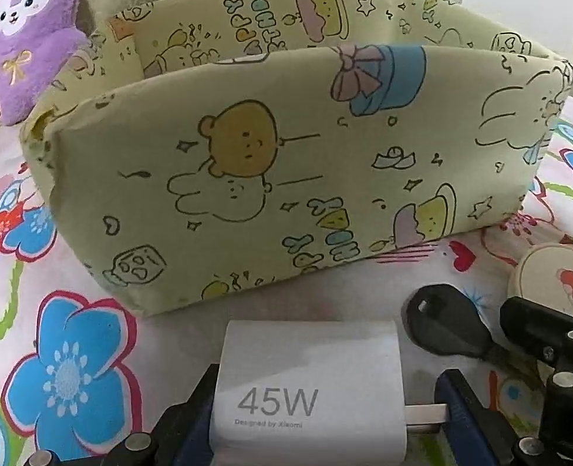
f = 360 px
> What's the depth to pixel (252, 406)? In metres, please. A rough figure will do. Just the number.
0.09
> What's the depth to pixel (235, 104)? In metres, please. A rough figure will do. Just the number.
0.08
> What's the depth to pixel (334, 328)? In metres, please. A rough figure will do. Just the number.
0.11
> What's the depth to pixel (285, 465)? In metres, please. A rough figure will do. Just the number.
0.09
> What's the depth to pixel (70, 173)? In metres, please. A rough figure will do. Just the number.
0.08
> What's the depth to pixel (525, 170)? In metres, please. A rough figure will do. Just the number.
0.14
